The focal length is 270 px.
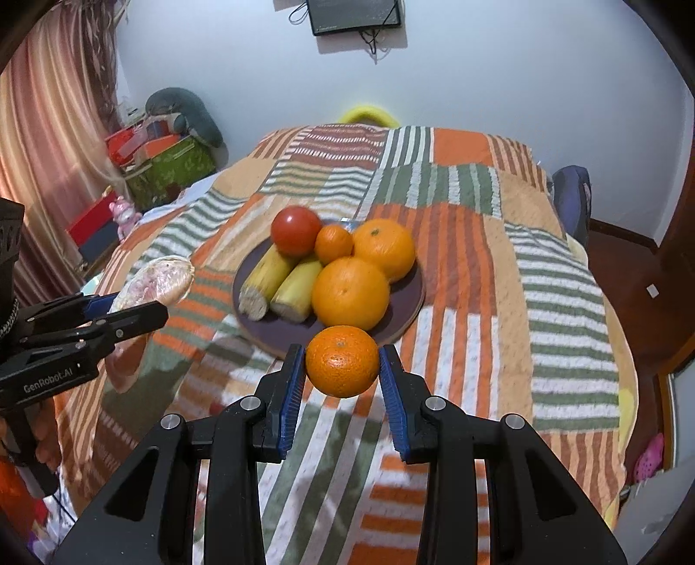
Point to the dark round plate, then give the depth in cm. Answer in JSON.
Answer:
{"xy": [408, 299], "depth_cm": 24.2}

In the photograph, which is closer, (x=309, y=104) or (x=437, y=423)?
(x=437, y=423)

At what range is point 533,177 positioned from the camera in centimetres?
37.3

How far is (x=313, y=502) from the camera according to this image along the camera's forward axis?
14.2 centimetres

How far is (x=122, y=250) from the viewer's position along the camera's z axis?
356 mm

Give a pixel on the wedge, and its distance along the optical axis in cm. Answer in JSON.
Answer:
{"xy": [162, 276], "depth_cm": 15.2}

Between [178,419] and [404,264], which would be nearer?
[178,419]

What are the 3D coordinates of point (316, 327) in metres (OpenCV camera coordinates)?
(-0.021, 0.035, 0.240)

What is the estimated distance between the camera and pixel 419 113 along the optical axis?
1025 mm

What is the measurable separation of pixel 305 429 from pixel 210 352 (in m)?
0.122

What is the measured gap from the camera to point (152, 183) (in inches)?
45.87

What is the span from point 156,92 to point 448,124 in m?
1.700

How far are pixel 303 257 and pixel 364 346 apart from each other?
0.162 metres

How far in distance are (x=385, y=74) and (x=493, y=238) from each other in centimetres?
110.2

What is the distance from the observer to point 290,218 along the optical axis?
232 millimetres

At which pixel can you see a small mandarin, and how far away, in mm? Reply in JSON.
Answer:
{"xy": [333, 244], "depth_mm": 230}

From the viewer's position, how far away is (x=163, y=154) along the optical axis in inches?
43.39

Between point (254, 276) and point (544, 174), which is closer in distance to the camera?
point (254, 276)

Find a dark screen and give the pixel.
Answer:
(354,15)

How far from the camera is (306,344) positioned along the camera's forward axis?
0.226 metres

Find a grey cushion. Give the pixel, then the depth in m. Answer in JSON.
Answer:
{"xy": [185, 110], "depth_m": 1.097}

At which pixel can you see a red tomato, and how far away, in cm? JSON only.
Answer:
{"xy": [296, 230], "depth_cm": 23.1}

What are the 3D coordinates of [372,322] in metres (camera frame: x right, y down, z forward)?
(0.026, 0.027, 0.212)
